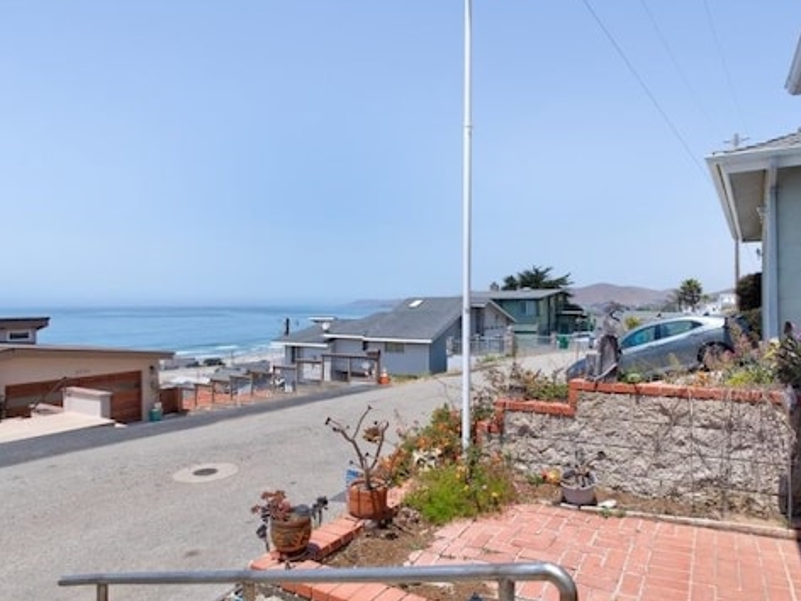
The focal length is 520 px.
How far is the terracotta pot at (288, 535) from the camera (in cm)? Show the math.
Edges: (269, 534), (311, 534)
True span ≈ 30.0 cm
Span in the image = 311 − 269 = 42 px
Depth = focal length × true span / span in the image = 520 × 30.0 / 42 = 371.4 cm
